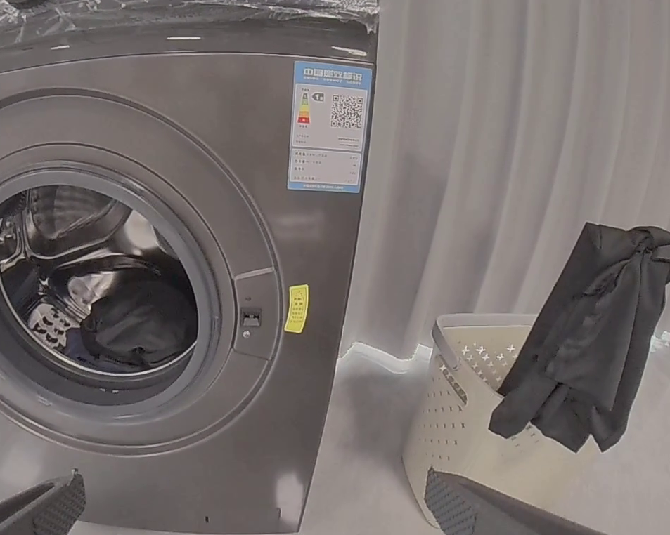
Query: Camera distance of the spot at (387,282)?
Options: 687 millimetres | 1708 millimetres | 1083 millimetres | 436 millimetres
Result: 1083 millimetres
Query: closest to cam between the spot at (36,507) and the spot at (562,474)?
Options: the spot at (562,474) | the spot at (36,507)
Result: the spot at (36,507)
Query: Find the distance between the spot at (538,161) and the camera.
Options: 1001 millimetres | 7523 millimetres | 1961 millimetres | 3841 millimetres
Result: 1001 millimetres
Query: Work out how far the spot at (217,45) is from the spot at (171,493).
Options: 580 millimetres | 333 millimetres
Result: 580 millimetres
